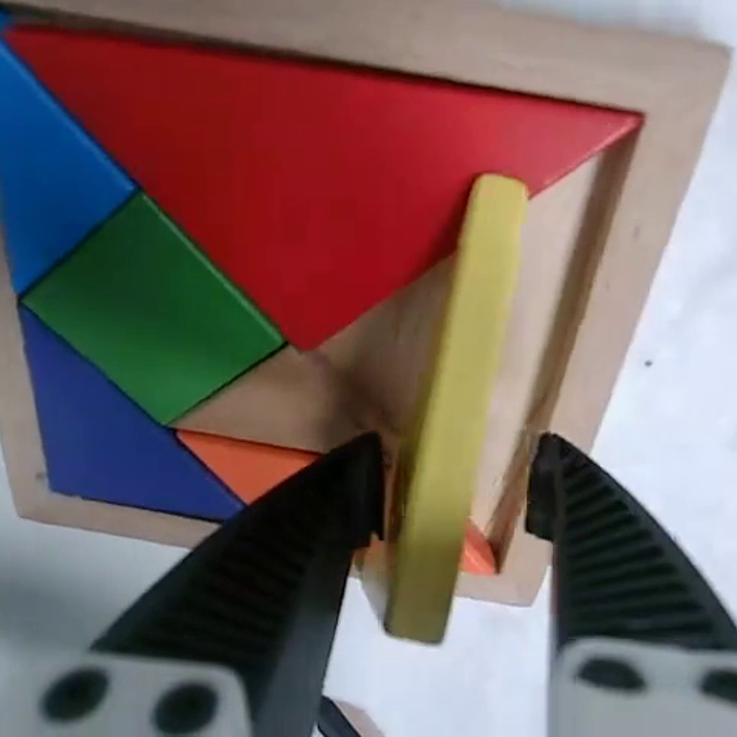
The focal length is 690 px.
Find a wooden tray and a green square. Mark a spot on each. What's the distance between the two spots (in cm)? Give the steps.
Wooden tray: pixel (673, 185), depth ≈ 10.7 cm
Green square: pixel (149, 306), depth ≈ 12.2 cm
Gap across the image ≈ 8.8 cm
Depth gap = 12.2 - 10.7 = 1.5 cm
Total distance = √(gap across the image² + depth gap²) = √(8.8² + 1.5²) = 8.9 cm
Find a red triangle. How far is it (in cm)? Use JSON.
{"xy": [312, 169], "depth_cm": 10.8}
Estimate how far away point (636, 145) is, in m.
0.105
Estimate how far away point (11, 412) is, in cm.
13.9
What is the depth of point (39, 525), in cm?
16.7
